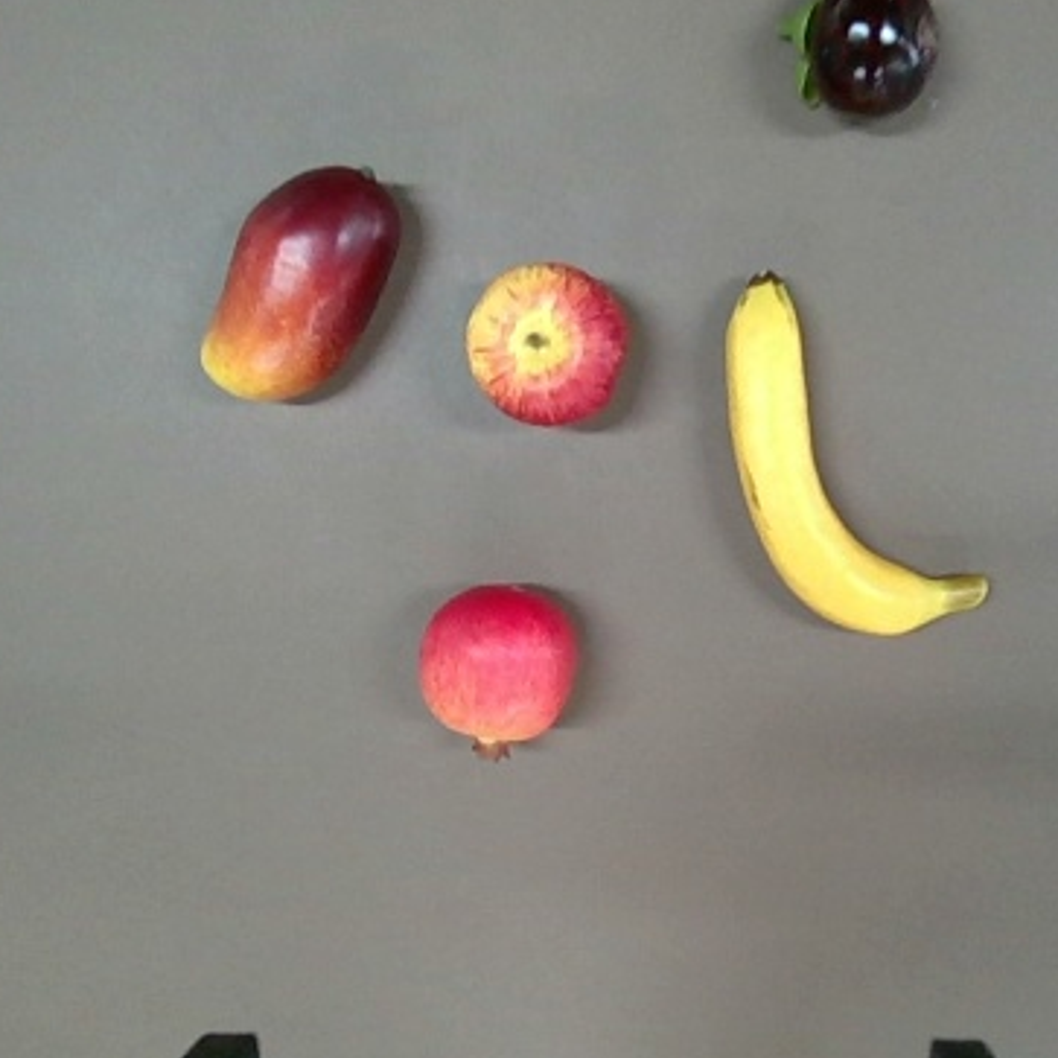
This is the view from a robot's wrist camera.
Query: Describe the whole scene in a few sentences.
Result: Several pieces of fruit or realistic fruit models are spread out on a plain grey surface, including a banana, a mango-like fruit, a red and yellow apple and a pinkish-red pomegranate-like fruit. A shiny dark round item with green leaves is cut off by the top edge. Two dark gripper tips show at the bottom of the view.
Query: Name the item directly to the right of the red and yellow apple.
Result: the banana
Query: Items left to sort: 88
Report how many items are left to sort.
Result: 88 items
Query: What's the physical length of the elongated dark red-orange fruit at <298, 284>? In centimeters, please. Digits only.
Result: 11.5
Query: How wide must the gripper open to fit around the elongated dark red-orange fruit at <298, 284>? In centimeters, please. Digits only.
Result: 6.6
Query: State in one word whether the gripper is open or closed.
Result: open
